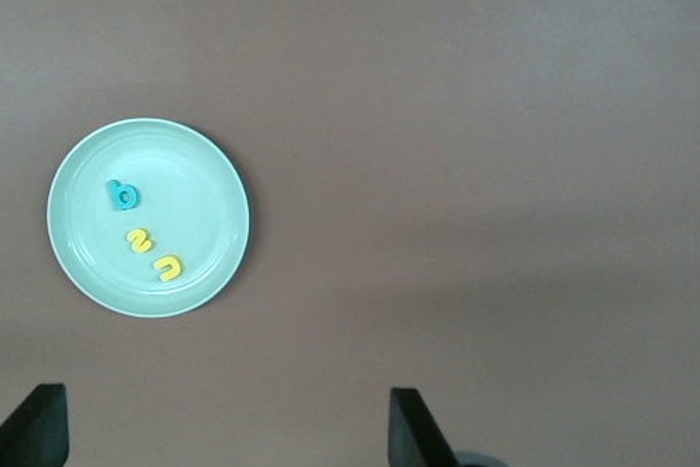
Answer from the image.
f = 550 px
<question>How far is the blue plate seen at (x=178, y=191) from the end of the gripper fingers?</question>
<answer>about 15.8 in</answer>
